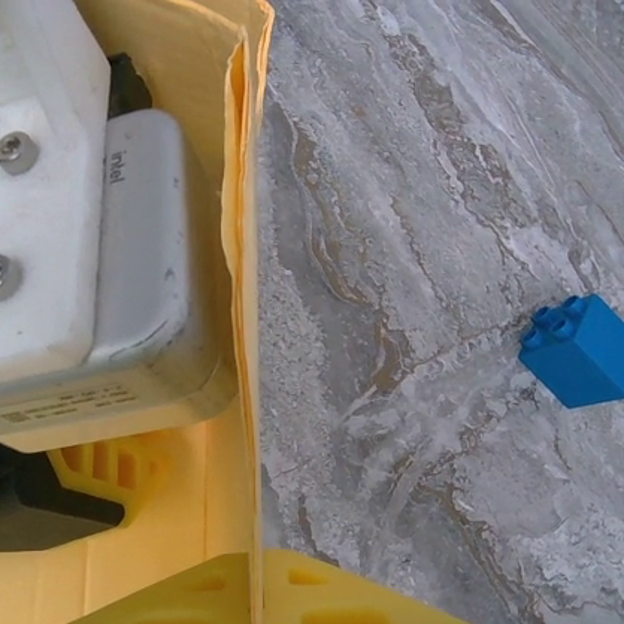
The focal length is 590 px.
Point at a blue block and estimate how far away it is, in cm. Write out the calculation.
Position in the image: (581, 350)
Edges: (548, 388), (619, 318)
Apparent span = sqrt((619 - 548)^2 + (388 - 318)^2) = 100 px
Actual span: about 4.4 cm
Distance from the camera = focal length * actual span / apparent span = 590 * 4.4 / 100 = 26.0 cm
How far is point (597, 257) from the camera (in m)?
0.321
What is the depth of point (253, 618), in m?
0.068
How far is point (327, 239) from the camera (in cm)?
25.0
